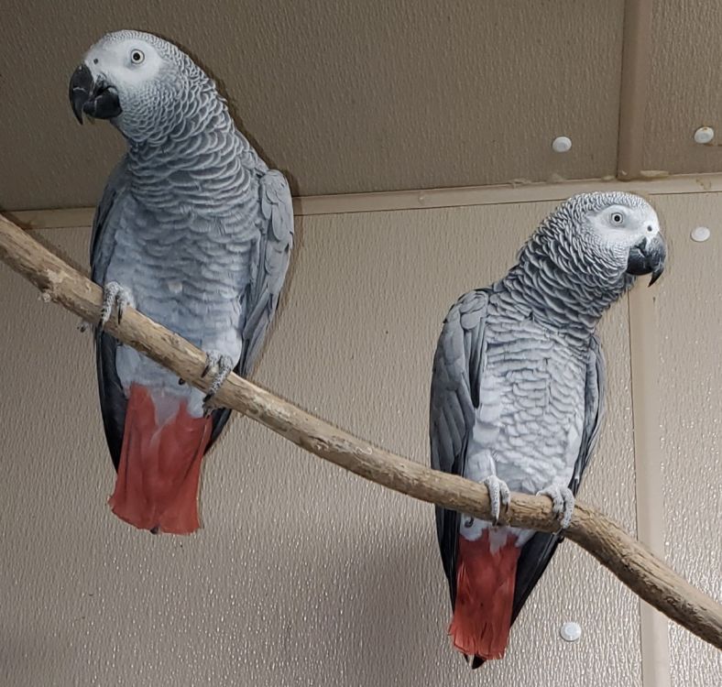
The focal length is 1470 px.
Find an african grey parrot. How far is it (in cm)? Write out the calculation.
Location: (176, 262)
Edges: (172, 46), (176, 529)
Size in the image = √((176 - 172)² + (529 - 46)²) = 483 px
Real size ≈ 30.5 cm
Depth = focal length × real size / size in the image = 1470 × 30.5 / 483 = 92.8 cm
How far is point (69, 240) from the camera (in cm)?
121.5
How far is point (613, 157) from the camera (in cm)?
114.6
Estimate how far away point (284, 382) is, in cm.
114.4
